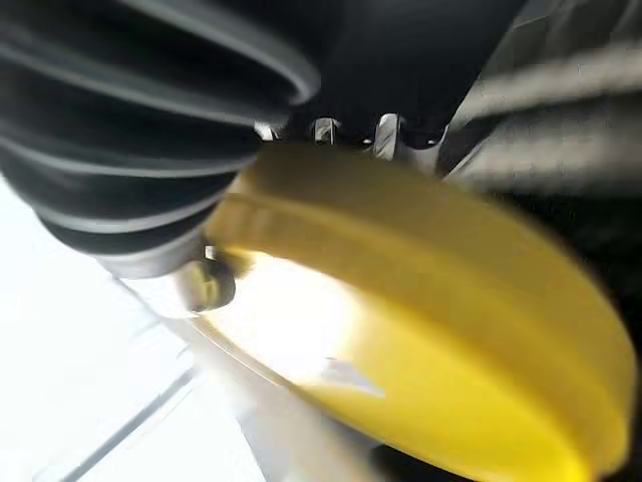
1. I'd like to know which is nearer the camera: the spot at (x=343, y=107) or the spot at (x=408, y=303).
spot at (x=408, y=303)
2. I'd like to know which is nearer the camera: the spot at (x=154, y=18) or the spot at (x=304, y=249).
spot at (x=154, y=18)
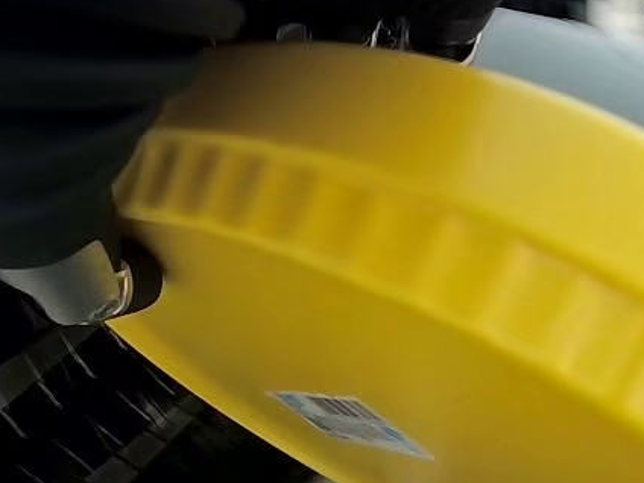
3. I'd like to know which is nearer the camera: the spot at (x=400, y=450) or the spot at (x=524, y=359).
spot at (x=524, y=359)
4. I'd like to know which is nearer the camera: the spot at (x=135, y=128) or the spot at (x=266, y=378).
spot at (x=135, y=128)
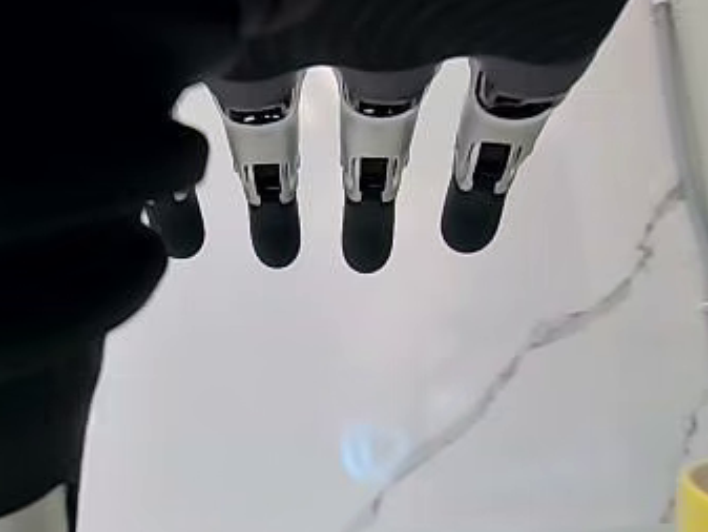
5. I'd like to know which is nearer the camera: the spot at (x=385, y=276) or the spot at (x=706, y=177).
spot at (x=706, y=177)
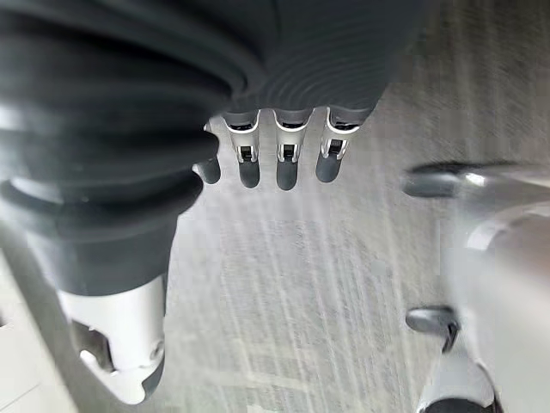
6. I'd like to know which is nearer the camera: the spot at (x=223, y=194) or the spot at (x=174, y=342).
spot at (x=223, y=194)
